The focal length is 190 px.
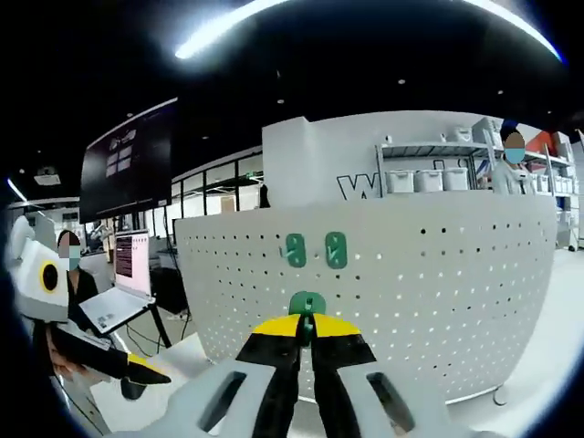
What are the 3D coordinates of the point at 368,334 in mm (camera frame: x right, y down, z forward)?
(85, 146, 214)

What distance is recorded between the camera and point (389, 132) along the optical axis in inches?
92.13

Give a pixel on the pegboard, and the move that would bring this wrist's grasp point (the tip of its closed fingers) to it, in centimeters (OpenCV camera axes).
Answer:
(421, 275), offset (12.4, 0.4, 5.9)

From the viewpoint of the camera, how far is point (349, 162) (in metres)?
2.61

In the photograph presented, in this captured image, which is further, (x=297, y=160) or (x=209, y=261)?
(x=297, y=160)

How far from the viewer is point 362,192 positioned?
8.428 feet

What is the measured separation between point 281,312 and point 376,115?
295.5 centimetres

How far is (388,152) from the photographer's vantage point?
212.1 centimetres

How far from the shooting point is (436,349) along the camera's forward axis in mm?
176

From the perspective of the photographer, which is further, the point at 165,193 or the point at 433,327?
the point at 165,193

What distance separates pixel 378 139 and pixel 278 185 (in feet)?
5.28

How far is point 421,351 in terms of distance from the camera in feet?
0.61

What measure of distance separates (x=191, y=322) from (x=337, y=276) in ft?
7.36

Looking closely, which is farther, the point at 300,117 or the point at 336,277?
the point at 300,117

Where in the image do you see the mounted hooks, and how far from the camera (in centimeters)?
(337, 250), 22.3 centimeters

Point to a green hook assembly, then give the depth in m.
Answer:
(307, 304), 0.124 m

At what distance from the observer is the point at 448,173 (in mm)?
1713

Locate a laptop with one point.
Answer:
(123, 287)

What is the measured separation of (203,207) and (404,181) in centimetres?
447.0

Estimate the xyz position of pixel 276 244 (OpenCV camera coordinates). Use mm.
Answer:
(-37, 27, 255)

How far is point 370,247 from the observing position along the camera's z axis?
0.684 feet
